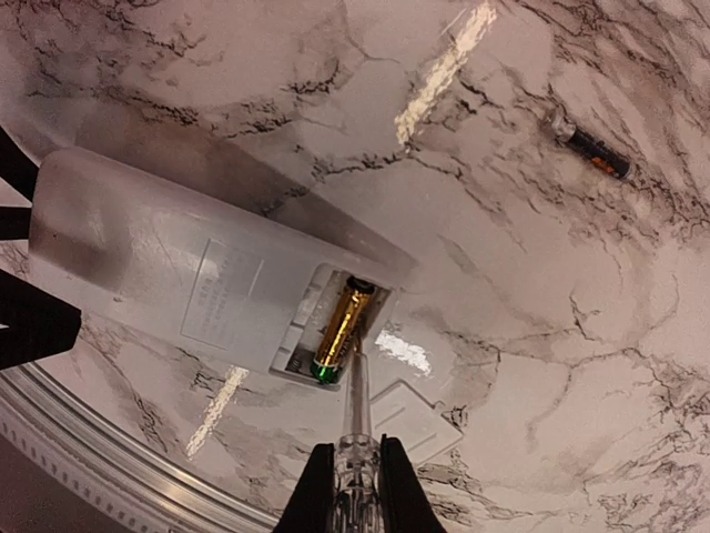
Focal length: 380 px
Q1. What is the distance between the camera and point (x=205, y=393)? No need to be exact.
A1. Around 17cm.

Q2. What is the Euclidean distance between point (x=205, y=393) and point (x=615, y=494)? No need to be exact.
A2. Looks like 27cm.

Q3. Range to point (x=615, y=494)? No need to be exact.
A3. About 18cm.

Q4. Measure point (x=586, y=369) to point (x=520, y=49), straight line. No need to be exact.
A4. About 14cm, straight-line.

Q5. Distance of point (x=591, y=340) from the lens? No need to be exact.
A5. It's about 15cm away.

